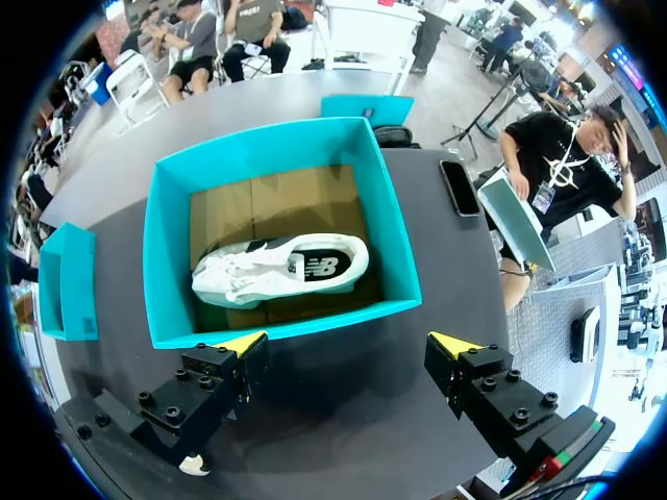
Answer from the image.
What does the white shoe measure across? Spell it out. eight centimetres
